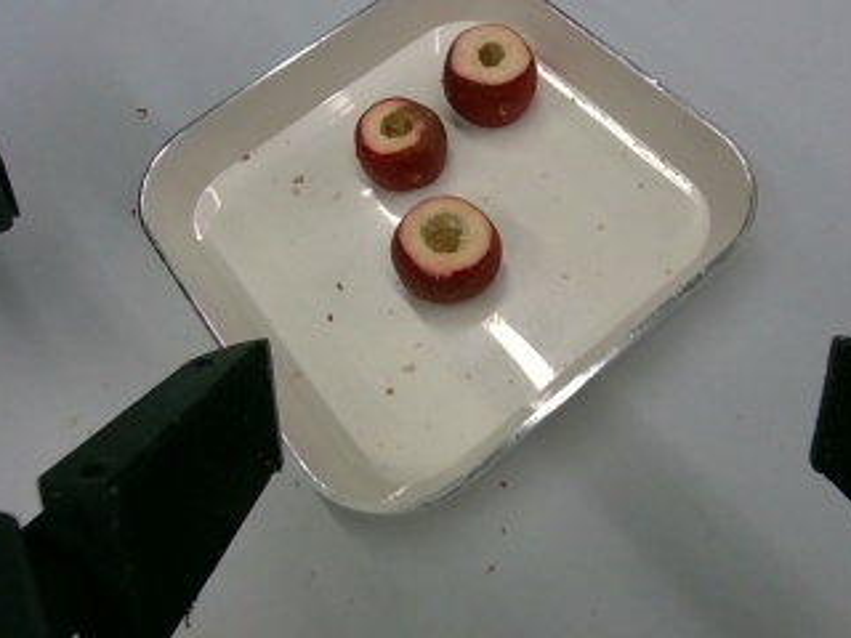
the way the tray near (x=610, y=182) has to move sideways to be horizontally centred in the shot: left.
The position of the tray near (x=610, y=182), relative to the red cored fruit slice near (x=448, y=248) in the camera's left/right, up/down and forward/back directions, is 0.050 metres right, 0.024 metres up and 0.021 metres forward.
